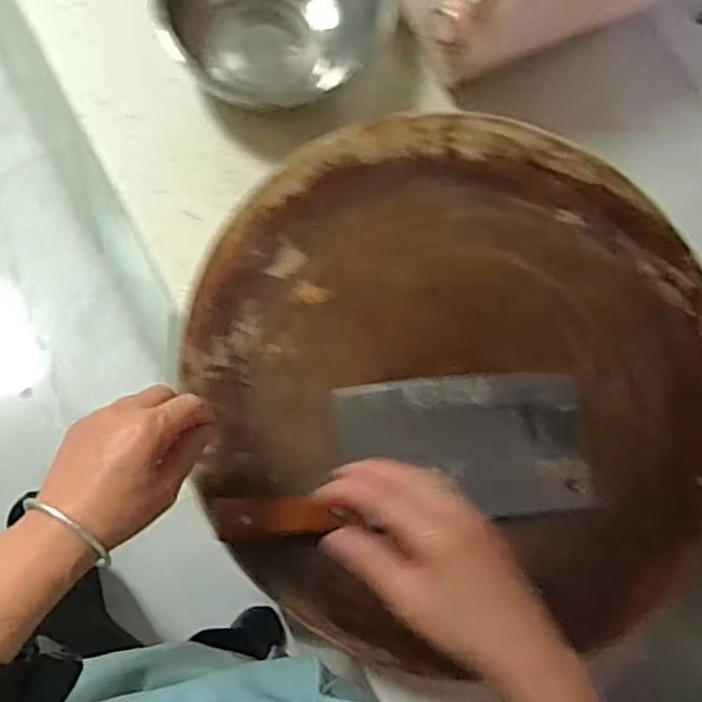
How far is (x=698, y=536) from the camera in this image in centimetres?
61.7

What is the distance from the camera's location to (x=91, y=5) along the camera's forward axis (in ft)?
2.23

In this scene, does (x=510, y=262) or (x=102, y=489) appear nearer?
(x=102, y=489)

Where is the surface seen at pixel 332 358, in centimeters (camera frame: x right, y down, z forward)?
(-2.2, 0.9, 59.5)

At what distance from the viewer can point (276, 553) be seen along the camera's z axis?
1.766 ft

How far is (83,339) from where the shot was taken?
1335 mm

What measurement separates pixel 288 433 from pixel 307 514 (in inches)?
2.64

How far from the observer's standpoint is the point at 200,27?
0.67 meters

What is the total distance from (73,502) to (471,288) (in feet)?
1.32

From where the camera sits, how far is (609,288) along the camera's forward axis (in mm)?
654

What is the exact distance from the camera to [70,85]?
0.65 meters

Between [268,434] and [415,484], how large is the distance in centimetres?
16.8

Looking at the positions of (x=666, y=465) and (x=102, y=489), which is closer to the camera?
(x=102, y=489)

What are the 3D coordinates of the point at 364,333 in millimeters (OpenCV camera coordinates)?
(5, -12, 613)

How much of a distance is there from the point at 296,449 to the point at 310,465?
1.7 cm

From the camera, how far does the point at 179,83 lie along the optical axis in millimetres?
656

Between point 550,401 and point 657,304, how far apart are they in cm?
12.1

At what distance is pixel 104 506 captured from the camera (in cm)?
36.7

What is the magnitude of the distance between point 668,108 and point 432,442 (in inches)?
16.86

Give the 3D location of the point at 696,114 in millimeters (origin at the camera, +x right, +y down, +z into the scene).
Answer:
(317, -221, 773)

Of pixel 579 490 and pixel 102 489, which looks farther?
pixel 579 490
